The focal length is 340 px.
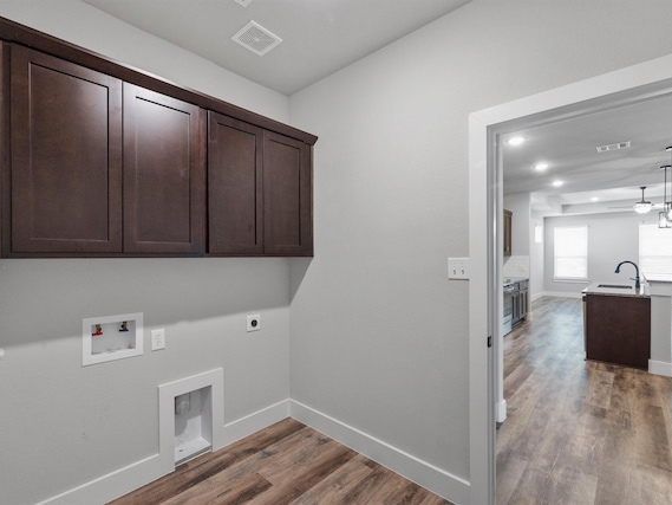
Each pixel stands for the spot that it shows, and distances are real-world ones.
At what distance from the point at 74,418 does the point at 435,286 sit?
206 centimetres

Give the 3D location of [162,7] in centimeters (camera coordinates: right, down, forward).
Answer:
(-94, -132, 180)

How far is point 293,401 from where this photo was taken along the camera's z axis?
277cm

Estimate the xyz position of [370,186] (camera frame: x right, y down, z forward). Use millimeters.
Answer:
(226, -440, 2250)

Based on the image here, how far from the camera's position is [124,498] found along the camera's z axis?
6.08 feet

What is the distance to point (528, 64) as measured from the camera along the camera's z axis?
5.30 ft

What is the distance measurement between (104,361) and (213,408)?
769 mm

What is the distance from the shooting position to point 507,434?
2630mm

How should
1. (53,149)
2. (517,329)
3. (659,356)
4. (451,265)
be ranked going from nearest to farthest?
(53,149)
(451,265)
(659,356)
(517,329)

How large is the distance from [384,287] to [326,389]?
948 millimetres

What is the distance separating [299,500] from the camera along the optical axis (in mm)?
1857

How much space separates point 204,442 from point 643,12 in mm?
3198

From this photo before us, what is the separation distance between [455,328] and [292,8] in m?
1.94

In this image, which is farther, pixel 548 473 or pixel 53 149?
pixel 548 473

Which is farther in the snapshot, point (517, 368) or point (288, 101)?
point (517, 368)

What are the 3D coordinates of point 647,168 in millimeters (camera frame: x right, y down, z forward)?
(4624, -1246, 5093)

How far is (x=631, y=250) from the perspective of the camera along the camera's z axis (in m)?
9.04

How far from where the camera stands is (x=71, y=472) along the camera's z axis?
1.72m

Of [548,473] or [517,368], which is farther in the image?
[517,368]

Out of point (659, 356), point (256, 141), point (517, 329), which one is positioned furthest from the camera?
point (517, 329)

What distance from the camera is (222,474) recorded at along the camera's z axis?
80.6 inches

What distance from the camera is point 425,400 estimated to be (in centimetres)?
200

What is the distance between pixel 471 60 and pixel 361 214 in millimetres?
1059
